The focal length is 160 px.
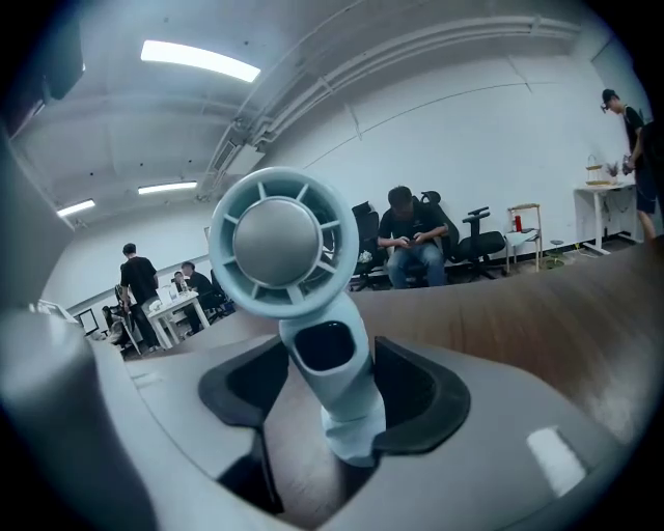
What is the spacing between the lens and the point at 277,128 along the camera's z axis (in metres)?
1.974

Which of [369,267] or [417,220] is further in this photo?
[369,267]

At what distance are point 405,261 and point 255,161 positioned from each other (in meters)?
3.353

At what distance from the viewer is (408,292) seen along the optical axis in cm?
27.2

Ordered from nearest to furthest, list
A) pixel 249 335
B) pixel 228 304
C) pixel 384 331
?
pixel 384 331 → pixel 249 335 → pixel 228 304

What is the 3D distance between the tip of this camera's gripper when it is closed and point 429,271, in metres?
1.253

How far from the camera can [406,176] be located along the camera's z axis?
172.0cm

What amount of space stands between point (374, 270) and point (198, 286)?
305.8 cm

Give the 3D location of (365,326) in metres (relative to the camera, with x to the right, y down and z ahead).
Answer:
(0.052, 0.099, 0.222)

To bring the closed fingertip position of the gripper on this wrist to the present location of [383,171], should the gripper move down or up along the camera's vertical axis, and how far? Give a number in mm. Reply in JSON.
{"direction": "up", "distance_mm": 1227}

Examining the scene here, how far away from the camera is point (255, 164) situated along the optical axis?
2.844m

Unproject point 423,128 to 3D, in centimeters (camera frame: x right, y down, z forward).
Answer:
(112.5, -161.1, 139.9)

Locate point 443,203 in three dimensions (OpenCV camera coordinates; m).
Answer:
(1.339, -0.677, 1.577)

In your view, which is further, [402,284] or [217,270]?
[402,284]

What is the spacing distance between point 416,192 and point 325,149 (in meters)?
1.544

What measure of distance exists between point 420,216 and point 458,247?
648mm

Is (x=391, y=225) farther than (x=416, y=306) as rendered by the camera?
Yes

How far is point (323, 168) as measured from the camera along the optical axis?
91.01 inches

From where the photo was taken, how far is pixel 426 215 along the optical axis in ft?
4.028

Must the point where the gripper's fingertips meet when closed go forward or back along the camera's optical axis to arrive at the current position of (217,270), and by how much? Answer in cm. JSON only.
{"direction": "back", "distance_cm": 3.5}

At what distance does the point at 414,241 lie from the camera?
1.173 metres

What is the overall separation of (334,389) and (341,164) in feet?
8.377

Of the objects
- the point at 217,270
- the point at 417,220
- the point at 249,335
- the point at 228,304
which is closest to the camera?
the point at 217,270

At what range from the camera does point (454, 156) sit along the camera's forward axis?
1.329 meters

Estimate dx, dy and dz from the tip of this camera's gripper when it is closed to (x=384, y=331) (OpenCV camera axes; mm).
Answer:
(79, 43, 89)

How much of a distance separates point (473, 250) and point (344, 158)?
6.610 feet

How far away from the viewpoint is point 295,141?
7.924 feet
